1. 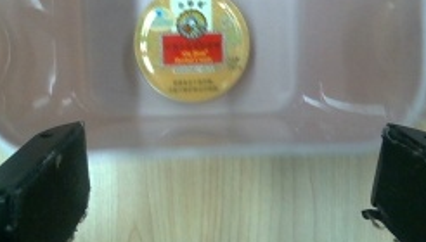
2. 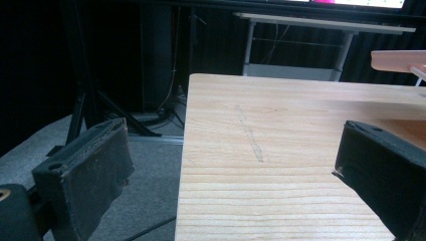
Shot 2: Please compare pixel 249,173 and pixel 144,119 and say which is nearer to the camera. Pixel 249,173 is the nearer one.
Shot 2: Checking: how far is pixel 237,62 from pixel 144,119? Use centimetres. Around 67.1cm, point to point.
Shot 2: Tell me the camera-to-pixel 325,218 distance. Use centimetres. Pixel 325,218 sits about 17.0cm away.
